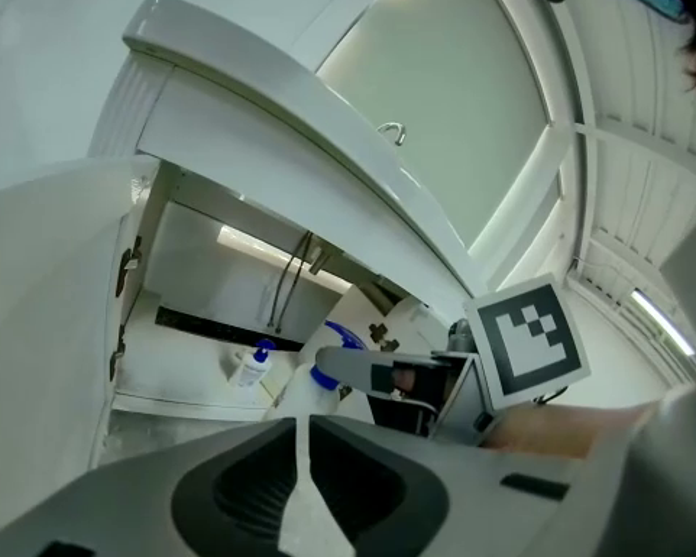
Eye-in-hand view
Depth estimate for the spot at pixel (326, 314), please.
roughly 104.3 centimetres
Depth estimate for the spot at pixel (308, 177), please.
roughly 24.8 centimetres
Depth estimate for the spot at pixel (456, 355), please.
roughly 12.3 centimetres
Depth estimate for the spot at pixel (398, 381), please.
roughly 14.3 centimetres
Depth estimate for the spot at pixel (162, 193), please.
roughly 39.0 centimetres
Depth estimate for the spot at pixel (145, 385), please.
roughly 30.9 centimetres
